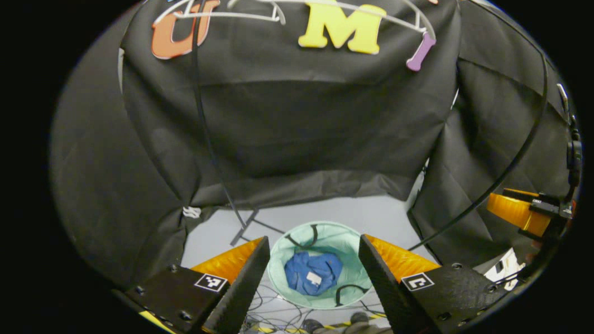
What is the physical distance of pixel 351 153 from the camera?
3.300ft

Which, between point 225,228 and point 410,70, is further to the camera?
point 225,228

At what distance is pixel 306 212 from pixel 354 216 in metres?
0.38

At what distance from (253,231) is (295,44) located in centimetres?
123.5

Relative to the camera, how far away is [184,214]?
1034 mm

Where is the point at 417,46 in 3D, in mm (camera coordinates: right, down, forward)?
(497, -602, 459)

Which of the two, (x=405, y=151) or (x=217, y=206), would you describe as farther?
(x=217, y=206)

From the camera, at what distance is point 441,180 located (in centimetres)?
96.1

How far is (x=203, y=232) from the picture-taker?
1070 mm

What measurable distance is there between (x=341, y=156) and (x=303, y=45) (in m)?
0.73

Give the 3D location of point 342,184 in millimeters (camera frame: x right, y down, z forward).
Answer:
(344, 151, 1319)

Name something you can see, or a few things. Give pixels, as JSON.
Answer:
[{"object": "hamper", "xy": [345, 237]}]

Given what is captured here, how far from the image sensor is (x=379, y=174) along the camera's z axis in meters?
1.21

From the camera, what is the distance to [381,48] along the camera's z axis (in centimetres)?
51.2

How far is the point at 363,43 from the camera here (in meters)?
0.49

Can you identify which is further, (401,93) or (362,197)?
(362,197)

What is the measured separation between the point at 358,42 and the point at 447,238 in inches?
52.29

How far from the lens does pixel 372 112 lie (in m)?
0.77
